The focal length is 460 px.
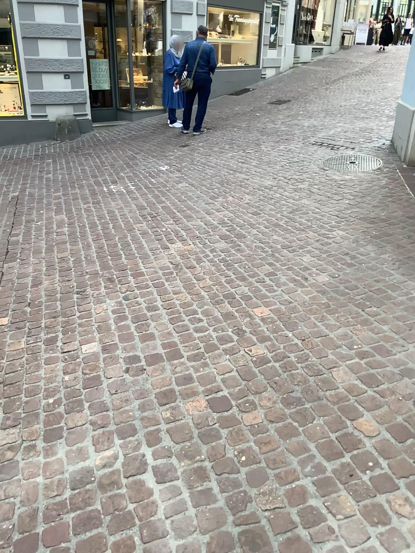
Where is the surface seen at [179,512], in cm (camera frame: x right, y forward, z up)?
(-10, 162, -85)

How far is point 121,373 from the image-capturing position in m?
2.35

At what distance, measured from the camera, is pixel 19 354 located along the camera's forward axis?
258 centimetres

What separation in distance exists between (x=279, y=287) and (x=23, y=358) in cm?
164

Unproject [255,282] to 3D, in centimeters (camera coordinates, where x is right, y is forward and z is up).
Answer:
(33, 316, -9)

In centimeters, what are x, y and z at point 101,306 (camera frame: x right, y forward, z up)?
(-68, 299, -24)

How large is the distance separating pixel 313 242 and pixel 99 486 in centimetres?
261

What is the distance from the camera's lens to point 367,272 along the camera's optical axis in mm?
3236

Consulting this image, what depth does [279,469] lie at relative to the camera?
1758 mm

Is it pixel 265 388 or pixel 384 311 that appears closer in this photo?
pixel 265 388

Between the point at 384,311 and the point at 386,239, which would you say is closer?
the point at 384,311

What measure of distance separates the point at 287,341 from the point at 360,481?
93 centimetres

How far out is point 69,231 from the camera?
435cm

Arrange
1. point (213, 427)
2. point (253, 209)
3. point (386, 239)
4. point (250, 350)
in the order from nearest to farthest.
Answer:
1. point (213, 427)
2. point (250, 350)
3. point (386, 239)
4. point (253, 209)

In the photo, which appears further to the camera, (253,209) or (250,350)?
(253,209)

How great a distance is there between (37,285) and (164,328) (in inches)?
47.7

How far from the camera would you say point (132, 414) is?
208cm

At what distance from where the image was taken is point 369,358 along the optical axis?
235cm

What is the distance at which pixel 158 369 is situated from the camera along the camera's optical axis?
2369mm

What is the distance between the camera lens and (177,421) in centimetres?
203

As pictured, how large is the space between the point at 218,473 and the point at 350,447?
21.1 inches

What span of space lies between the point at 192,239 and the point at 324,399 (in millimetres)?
2129

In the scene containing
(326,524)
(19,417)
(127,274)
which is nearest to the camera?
(326,524)
